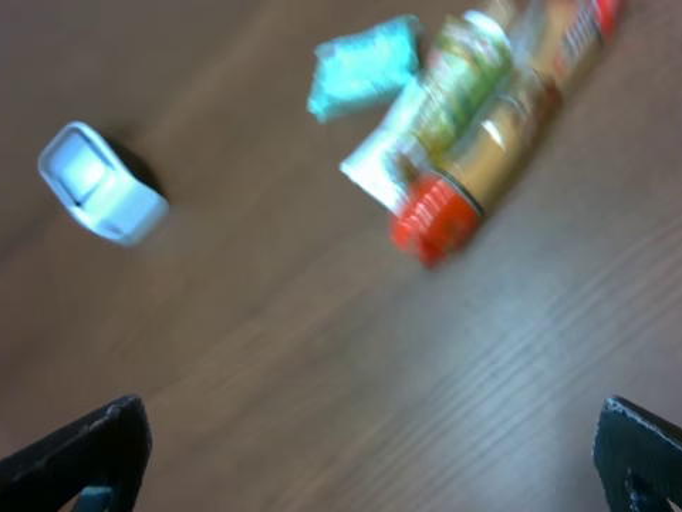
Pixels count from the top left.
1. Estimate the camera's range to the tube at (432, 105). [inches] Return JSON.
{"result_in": 14.2}
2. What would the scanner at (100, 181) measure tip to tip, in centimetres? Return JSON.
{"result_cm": 15.6}
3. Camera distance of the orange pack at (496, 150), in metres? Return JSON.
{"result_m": 0.365}
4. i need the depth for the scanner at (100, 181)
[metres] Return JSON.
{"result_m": 0.554}
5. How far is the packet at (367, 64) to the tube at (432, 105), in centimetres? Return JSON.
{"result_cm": 15.2}
